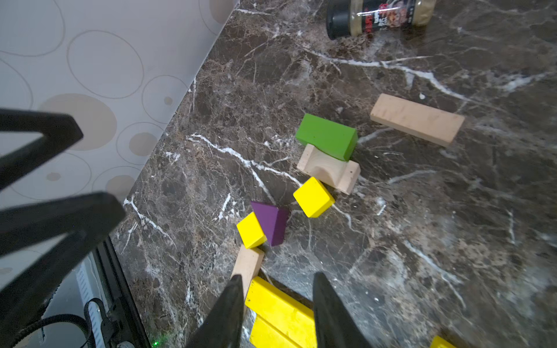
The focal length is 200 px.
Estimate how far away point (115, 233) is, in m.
0.408
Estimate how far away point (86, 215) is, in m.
0.077
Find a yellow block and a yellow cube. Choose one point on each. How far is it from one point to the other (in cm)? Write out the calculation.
Yellow block: at (285, 313), depth: about 21.0 cm
Yellow cube: at (314, 198), depth: about 20.4 cm
Gap in the image plane: about 12.0 cm
Depth gap = 21.0 - 20.4 = 0.6 cm
Total distance = sqrt(gap in the image plane^2 + depth gap^2) = sqrt(12.0^2 + 0.6^2) = 12.0 cm
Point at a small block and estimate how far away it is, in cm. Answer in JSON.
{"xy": [333, 137], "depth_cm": 20.7}
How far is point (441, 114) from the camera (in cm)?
18.1
